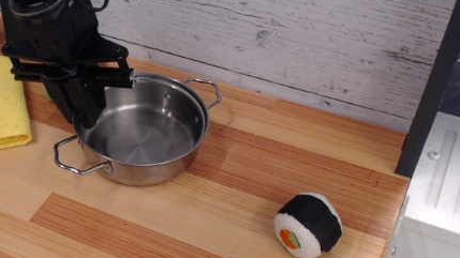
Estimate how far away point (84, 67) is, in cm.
45.6
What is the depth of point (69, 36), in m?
0.442
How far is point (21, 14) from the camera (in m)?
0.418
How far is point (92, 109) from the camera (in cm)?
47.6
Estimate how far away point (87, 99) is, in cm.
46.6
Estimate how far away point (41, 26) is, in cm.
43.2
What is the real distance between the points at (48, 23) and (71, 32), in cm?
2.1
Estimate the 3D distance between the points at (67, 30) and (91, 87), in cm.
4.7
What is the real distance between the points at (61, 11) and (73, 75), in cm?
4.8
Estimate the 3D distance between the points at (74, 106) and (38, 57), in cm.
5.4
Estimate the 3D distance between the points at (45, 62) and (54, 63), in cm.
0.8
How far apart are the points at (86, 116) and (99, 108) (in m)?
0.018
